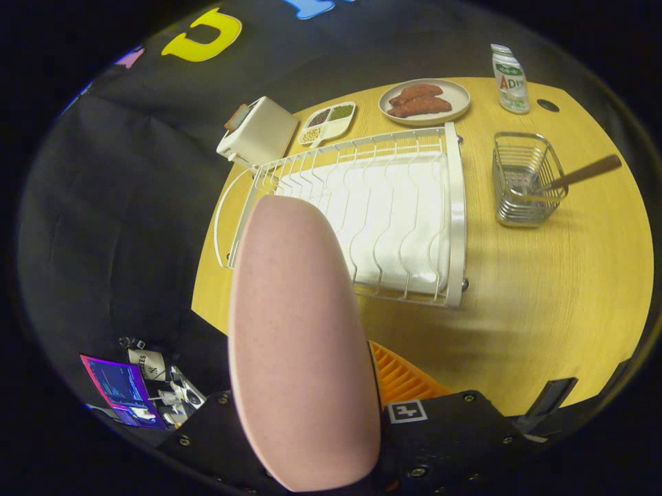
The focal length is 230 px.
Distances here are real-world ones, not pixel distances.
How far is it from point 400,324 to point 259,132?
55.9cm

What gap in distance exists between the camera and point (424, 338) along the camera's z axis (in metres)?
0.246

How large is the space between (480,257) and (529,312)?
104 mm

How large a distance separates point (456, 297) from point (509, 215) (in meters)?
0.144

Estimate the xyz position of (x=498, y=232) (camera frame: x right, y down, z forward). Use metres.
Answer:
(0.211, -0.025, 0.229)

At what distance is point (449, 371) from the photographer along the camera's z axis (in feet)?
0.690

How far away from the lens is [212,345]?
97.1cm

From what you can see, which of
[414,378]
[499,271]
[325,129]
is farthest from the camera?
[325,129]

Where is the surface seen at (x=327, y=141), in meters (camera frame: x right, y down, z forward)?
(-0.012, -0.284, 0.472)

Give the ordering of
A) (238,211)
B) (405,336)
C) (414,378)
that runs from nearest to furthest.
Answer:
(414,378) < (405,336) < (238,211)

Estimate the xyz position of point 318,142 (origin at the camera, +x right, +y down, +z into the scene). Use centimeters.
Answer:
(-3.4, -28.0, 46.9)

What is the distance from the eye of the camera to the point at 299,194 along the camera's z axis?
439mm

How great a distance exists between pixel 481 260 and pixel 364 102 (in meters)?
0.520

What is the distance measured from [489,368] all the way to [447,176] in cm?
30.2

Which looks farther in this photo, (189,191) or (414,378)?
(189,191)

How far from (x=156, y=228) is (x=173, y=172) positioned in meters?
0.299

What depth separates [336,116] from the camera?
18.89 inches

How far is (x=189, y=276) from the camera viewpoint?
0.921m

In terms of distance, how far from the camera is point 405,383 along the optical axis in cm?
8.2

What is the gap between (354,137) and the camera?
43.3 centimetres

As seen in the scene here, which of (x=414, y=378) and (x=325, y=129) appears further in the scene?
(x=325, y=129)

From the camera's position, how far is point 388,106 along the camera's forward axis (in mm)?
394

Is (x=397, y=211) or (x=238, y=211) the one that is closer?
(x=397, y=211)
